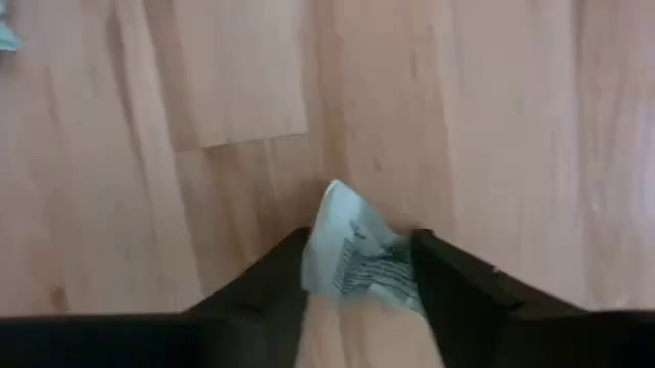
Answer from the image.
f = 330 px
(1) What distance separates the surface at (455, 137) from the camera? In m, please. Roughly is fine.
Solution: ~0.10 m
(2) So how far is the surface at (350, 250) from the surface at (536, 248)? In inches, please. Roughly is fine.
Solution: ~2 in
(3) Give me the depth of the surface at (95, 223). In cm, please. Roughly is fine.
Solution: ~10 cm
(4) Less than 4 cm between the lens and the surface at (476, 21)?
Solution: no
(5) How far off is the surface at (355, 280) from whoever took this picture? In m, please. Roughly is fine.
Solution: ~0.10 m
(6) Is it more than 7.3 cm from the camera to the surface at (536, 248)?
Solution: yes
